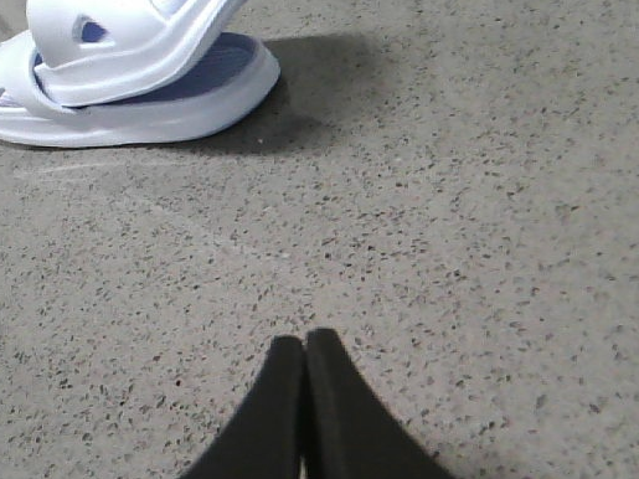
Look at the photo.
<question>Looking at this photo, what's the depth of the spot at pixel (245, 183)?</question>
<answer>288 mm</answer>
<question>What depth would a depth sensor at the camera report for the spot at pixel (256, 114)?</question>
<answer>325 mm</answer>
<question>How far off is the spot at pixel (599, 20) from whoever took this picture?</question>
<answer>279 mm</answer>
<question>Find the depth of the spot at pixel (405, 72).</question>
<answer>304 mm</answer>
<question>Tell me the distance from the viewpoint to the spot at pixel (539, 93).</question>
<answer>260 mm</answer>
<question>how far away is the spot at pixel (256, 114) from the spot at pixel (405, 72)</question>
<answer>82 mm</answer>
